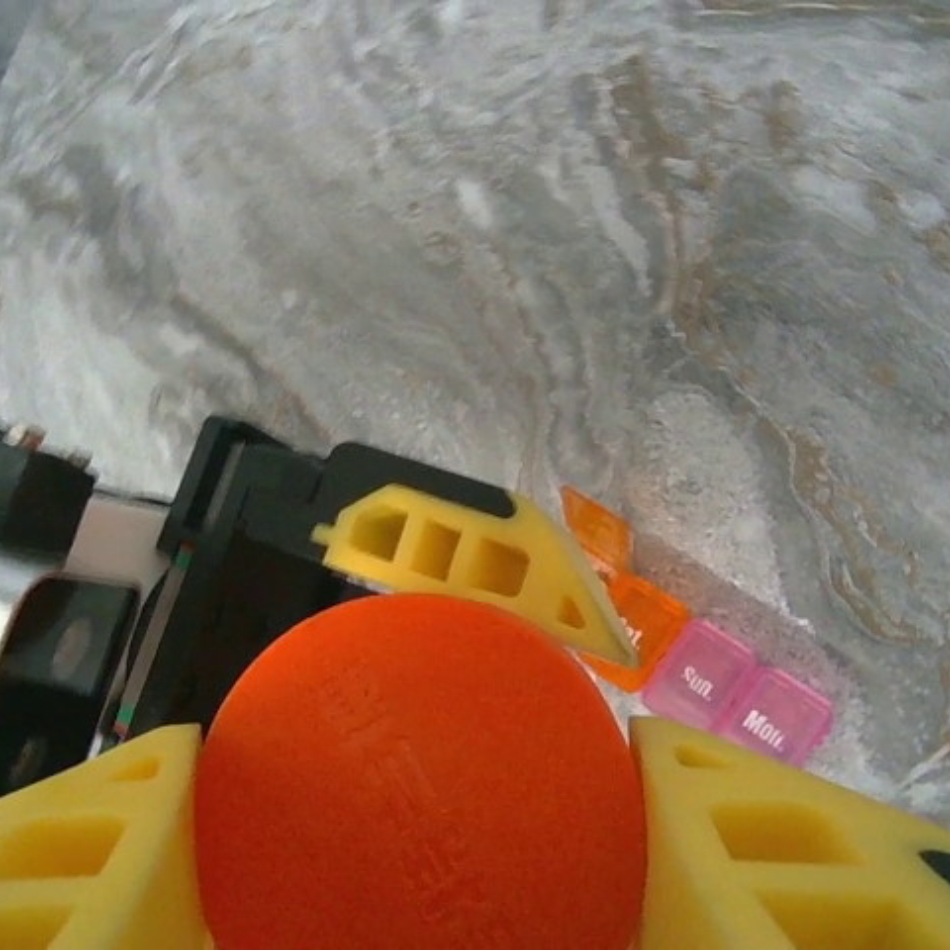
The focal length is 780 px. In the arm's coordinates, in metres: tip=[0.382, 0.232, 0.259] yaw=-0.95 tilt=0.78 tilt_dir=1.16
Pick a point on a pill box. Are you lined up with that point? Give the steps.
Pill box: at (699, 654)
Spot straight below the gripper: (413, 768)
Offset right in the image ≈ 0.007 m
Offset up in the image ≈ 0.008 m
Image right, in the arm's axes = (cos(yaw), sin(yaw)) = (cos(-0.95), sin(-0.95)) = (0.582, -0.813)
Image up, in the arm's axes = (-sin(yaw), cos(yaw)) = (0.813, 0.582)
Move = offset right × image right + offset up × image up = 0.007 × (0.582, -0.813) + 0.008 × (0.813, 0.582) = (0.011, -0.001) m
New position = tip + move = (0.382, 0.232) + (0.011, -0.001) = (0.393, 0.231) m
Length of the move = √(0.011² + (-0.001)²) = 0.011 m
Lined up (within 0.02 m)? 0.011 < 0.02, so yes
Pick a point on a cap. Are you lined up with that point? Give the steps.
Cap: at (422, 842)
Spot straight below the gripper: (413, 768)
Offset right in the image ≈ 0.007 m
Offset up in the image ≈ -0.005 m
Image right, in the arm's axes = (cos(yaw), sin(yaw)) = (cos(-0.95), sin(-0.95)) = (0.582, -0.813)
Image up, in the arm's axes = (-sin(yaw), cos(yaw)) = (0.813, 0.582)
Move = offset right × image right + offset up × image up = 0.007 × (0.582, -0.813) + (-0.005) × (0.813, 0.582) = (0.000, -0.009) m
New position = tip + move = (0.382, 0.232) + (0.000, -0.009) = (0.382, 0.223) m
Length of the move = √(0.000² + (-0.009)²) = 0.009 m
Lined up (within 0.02 m)? 0.009 < 0.02, so yes
